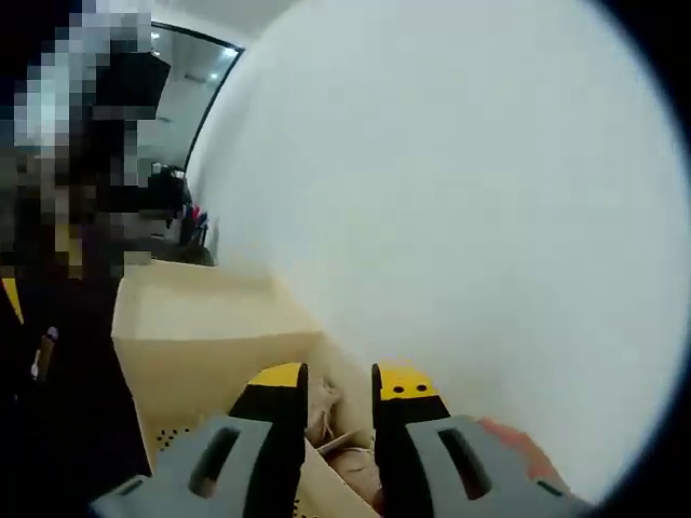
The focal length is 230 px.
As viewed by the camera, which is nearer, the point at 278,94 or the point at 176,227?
the point at 278,94

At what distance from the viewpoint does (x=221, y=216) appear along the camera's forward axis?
1.875 ft

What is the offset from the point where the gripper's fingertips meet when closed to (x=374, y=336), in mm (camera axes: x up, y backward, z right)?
(-21, -86, 19)

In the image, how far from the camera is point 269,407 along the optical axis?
6.2cm

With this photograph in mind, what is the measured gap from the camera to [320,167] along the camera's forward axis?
294mm

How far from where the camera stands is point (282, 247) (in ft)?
1.096

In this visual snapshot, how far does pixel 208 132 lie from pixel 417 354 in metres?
1.670

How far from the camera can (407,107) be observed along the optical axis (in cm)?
20.7

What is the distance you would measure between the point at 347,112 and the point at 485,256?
0.837ft

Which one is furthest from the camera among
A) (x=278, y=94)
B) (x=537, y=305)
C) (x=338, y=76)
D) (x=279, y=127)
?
(x=278, y=94)

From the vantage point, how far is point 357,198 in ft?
0.798

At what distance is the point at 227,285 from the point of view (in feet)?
0.791

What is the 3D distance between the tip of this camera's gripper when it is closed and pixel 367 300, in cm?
9.7

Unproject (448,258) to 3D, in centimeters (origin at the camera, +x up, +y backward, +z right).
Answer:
(0.0, -17.2, 8.5)

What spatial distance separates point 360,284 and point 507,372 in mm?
164

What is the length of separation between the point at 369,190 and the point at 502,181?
0.135m

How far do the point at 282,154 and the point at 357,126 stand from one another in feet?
0.576

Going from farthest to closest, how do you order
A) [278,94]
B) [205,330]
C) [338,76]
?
[278,94], [338,76], [205,330]

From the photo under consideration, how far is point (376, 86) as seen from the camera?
240 mm

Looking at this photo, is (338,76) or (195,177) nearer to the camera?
(338,76)

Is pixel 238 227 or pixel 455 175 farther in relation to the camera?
pixel 238 227

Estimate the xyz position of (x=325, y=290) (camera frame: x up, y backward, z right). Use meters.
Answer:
(-0.038, -0.263, -0.021)

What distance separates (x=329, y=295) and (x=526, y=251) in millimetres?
204

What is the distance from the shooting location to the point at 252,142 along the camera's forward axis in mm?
497

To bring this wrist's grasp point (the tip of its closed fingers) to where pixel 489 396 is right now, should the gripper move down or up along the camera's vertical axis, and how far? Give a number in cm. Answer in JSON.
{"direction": "down", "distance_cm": 5.4}

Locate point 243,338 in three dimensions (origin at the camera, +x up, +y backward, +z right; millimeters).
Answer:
(-67, -172, -84)

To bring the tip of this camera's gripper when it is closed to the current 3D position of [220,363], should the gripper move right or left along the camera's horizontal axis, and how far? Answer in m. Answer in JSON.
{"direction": "left", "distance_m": 0.118}
